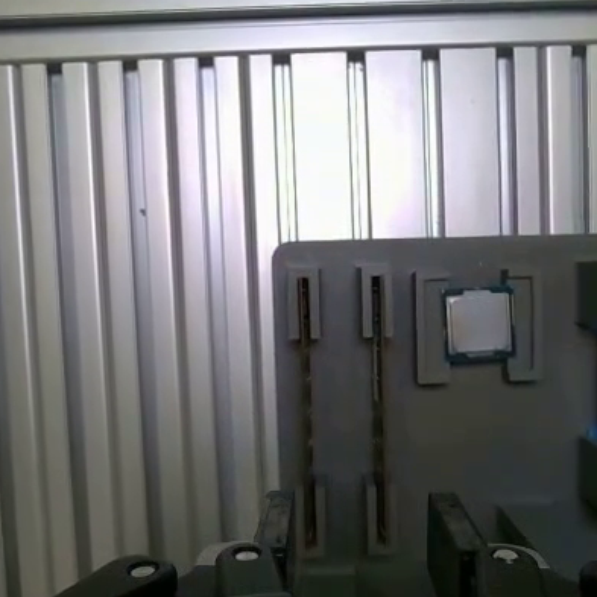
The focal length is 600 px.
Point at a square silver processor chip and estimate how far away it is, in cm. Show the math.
Pixel: (479, 313)
Opposite edges: (477, 288), (481, 358)
Apparent span = √((481 - 477)² + (358 - 288)²) = 70 px
Actual span ≈ 3.6 cm
Distance = focal length · actual span / apparent span = 600 · 3.6 / 70 = 30.9 cm
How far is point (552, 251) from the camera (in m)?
0.315
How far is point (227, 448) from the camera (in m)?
0.327
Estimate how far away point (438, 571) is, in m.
0.136
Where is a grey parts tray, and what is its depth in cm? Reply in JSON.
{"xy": [486, 430], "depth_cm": 32.0}
